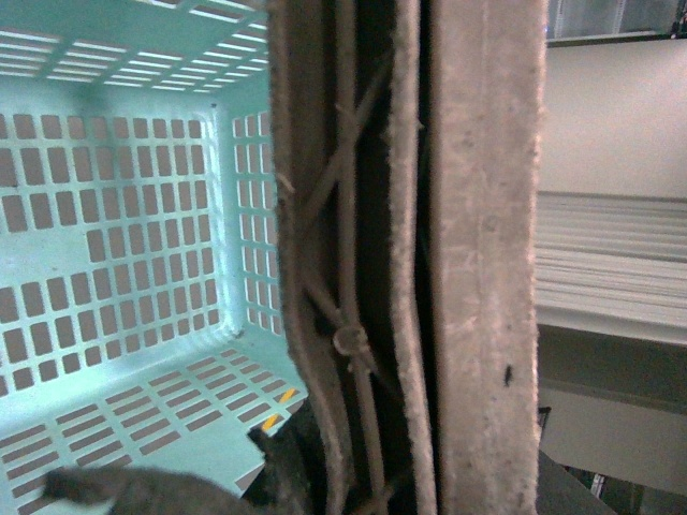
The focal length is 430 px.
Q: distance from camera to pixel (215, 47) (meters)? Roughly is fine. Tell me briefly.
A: Pixel (215, 47) has a depth from the camera of 0.23 meters.
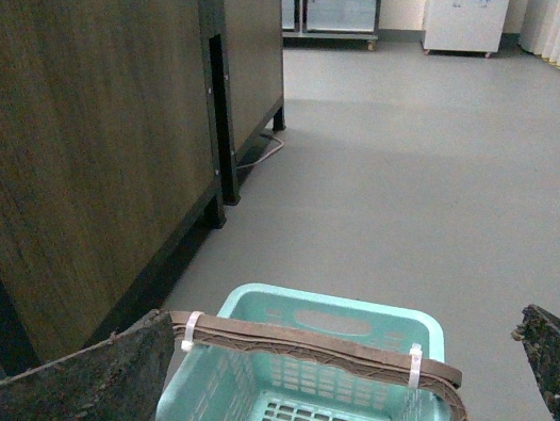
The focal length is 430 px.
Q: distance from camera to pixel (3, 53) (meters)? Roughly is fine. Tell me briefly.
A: Pixel (3, 53) has a depth from the camera of 0.44 meters.
